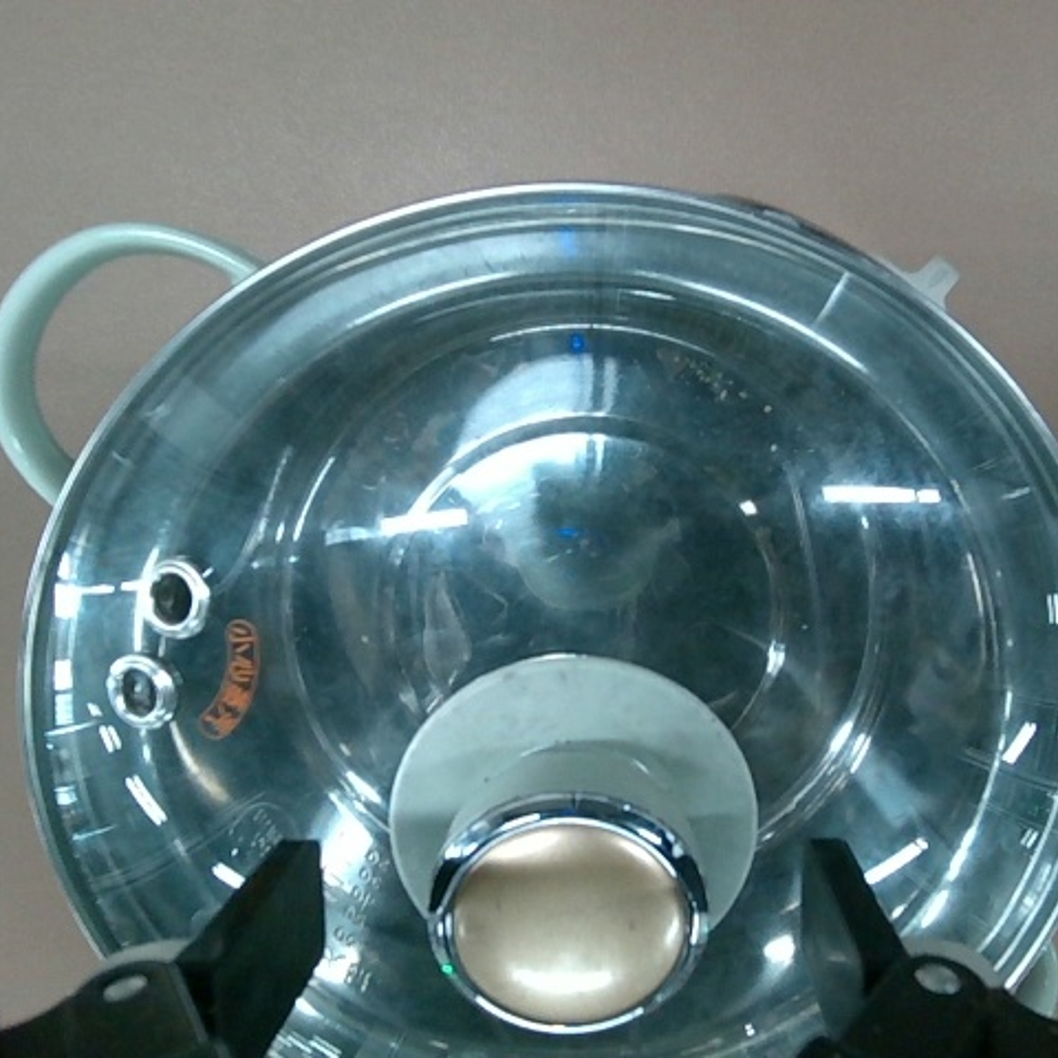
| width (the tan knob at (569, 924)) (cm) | 4 |
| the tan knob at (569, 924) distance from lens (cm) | 13 |
